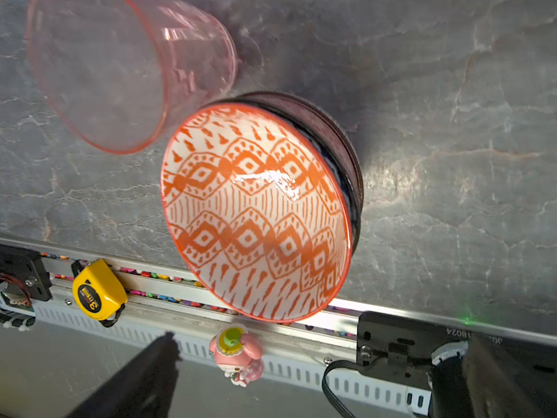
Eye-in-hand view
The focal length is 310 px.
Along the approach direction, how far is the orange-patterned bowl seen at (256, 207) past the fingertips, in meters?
0.124 meters
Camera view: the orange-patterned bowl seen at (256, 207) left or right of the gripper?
Left
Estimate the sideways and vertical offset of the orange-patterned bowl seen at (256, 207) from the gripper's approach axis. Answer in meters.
Left: 0.043 meters and down: 0.028 meters
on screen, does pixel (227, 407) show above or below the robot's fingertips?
Below
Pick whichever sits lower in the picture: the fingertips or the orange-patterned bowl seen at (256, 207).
The fingertips
